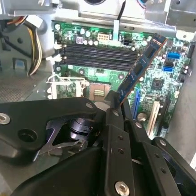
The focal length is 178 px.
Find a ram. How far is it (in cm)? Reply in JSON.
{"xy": [140, 67], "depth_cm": 14.1}
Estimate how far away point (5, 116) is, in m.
0.071
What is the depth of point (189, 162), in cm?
29.2
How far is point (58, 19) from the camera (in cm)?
30.0
